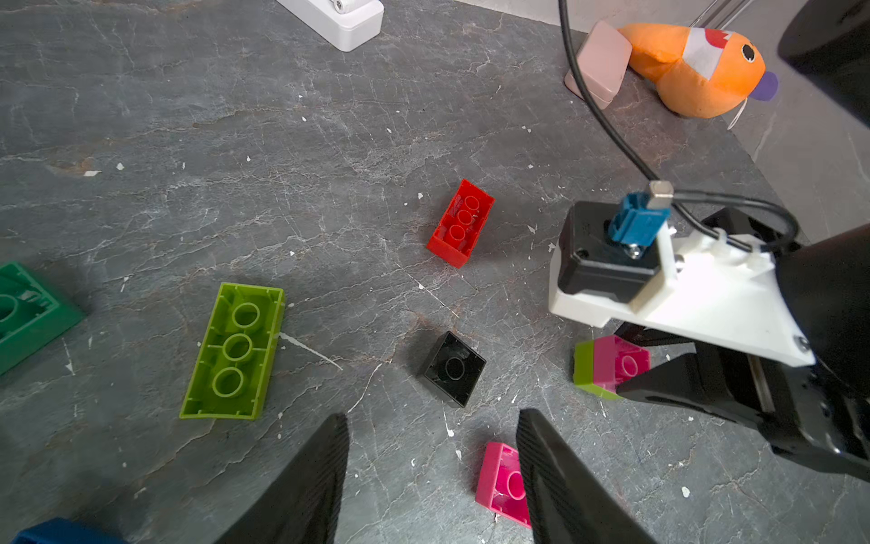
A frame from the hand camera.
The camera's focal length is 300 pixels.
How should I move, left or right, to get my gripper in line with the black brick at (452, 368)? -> right
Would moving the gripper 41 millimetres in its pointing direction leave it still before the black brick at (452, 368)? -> Yes
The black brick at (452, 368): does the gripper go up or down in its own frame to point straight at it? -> Down
